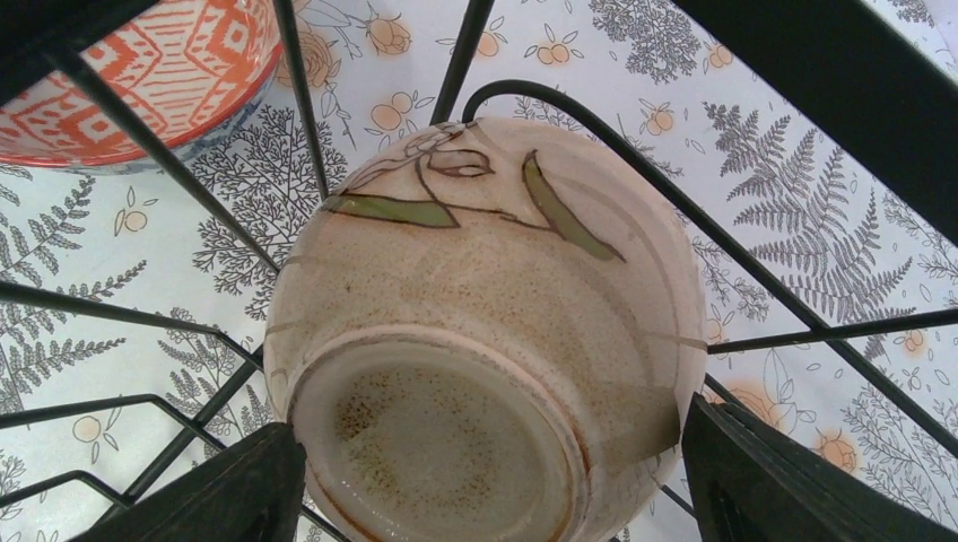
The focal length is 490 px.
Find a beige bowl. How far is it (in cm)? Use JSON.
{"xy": [487, 344], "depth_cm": 8.1}
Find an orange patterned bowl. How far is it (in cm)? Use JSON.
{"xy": [188, 61], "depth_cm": 18.0}
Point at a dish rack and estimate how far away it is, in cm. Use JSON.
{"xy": [816, 45], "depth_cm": 6.3}
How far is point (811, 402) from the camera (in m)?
0.231
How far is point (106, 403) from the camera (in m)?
0.163
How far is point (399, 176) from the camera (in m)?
0.099
